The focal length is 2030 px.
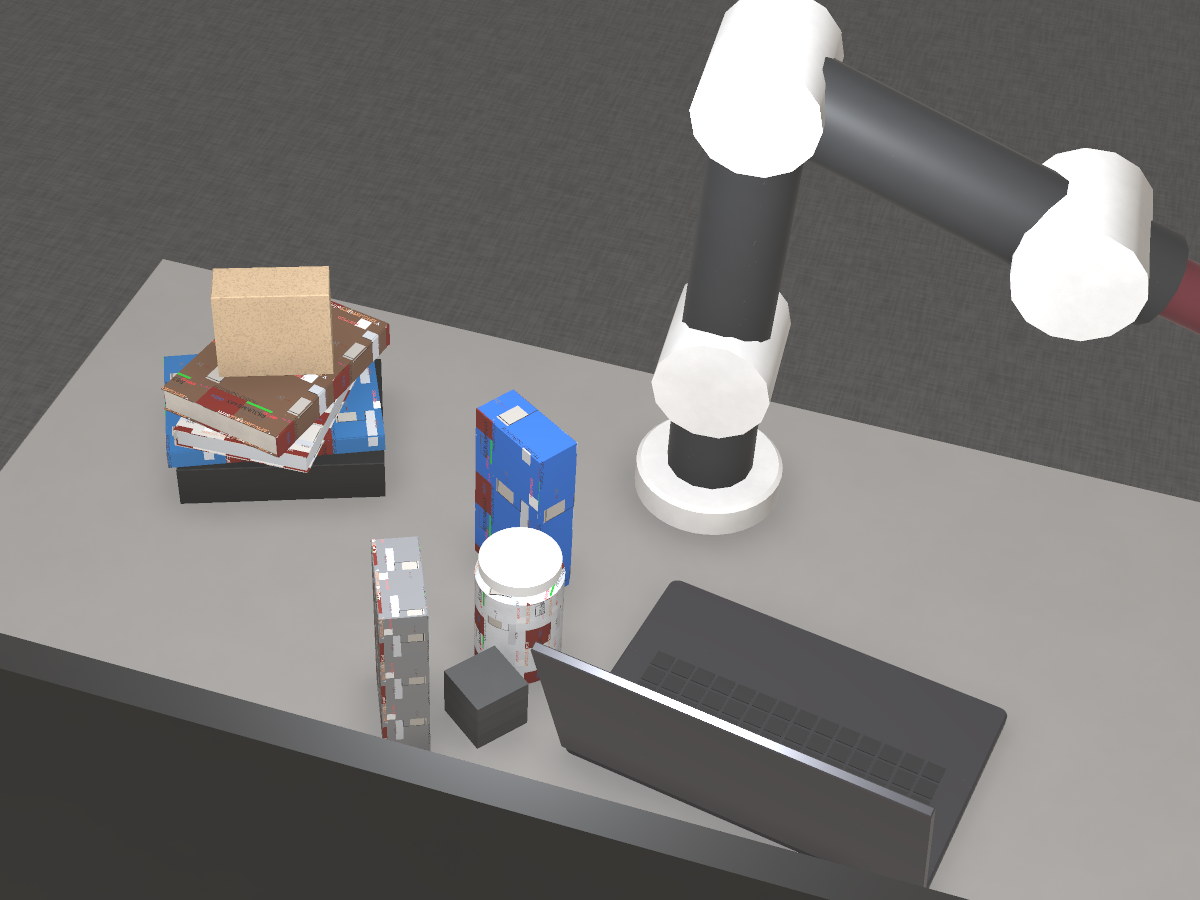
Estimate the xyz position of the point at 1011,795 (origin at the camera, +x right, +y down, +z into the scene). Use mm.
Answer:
(338, 284, 1668)

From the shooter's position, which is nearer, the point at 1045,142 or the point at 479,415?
the point at 479,415

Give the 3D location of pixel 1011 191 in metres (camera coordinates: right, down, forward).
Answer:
(0.316, -0.198, 1.556)

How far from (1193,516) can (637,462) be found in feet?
1.739

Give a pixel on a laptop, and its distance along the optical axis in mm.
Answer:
(787, 707), 1708 mm

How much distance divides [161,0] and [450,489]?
7.777 ft

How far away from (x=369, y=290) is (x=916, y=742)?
1.844 metres

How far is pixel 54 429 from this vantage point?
193.1cm

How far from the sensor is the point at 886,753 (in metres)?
1.677

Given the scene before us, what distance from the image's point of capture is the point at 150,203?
348.4 cm

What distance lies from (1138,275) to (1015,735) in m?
0.419

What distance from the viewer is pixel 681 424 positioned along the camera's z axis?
70.72 inches

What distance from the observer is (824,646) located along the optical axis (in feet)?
5.778

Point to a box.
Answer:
[272,321]

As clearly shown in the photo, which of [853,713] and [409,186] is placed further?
[409,186]

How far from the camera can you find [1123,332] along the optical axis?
3354 mm

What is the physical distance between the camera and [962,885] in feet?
5.251

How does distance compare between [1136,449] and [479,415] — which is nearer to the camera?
[479,415]

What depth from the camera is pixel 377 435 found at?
1.857m
